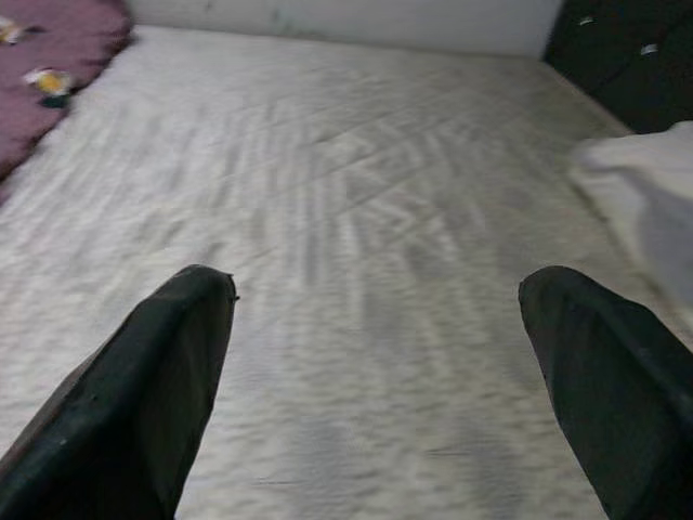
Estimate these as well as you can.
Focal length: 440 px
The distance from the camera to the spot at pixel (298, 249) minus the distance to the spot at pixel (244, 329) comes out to 10.8 cm.
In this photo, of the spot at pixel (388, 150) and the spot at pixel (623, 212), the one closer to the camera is the spot at pixel (623, 212).
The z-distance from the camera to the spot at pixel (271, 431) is 41.5 cm.
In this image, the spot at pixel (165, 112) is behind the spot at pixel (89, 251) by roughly 30.0 cm.
